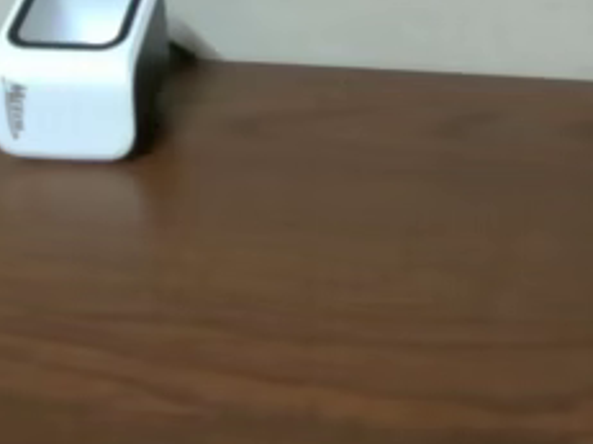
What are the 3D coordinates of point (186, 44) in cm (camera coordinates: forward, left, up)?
(62.4, 8.1, 13.2)

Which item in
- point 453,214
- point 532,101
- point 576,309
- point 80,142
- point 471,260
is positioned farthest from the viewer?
point 532,101

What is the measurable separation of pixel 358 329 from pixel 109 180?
0.189 m

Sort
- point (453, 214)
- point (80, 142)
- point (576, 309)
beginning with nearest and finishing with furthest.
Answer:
point (576, 309), point (453, 214), point (80, 142)

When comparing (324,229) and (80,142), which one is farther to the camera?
(80,142)

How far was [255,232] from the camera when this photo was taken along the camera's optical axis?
44.1cm

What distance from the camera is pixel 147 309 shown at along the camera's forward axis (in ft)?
1.281

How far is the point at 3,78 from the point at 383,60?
0.861 feet

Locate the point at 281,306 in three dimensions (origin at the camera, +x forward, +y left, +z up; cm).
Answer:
(38.9, 0.6, -3.9)

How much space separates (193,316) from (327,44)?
0.288 meters

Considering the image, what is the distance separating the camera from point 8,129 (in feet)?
1.623

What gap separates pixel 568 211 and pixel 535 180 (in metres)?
0.036

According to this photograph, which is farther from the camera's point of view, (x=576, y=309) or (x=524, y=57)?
(x=524, y=57)

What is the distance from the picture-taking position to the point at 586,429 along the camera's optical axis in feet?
1.050

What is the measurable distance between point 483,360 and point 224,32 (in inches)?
13.87

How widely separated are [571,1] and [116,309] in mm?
372

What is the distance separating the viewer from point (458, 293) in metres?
0.392

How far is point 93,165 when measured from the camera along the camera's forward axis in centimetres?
50.1

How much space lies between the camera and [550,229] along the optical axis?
17.08 inches

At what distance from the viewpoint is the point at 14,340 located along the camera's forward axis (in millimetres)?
375

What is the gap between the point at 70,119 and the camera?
0.486m

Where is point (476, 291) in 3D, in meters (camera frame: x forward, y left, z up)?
(0.394, -0.086, -0.033)

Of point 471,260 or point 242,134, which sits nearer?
point 471,260
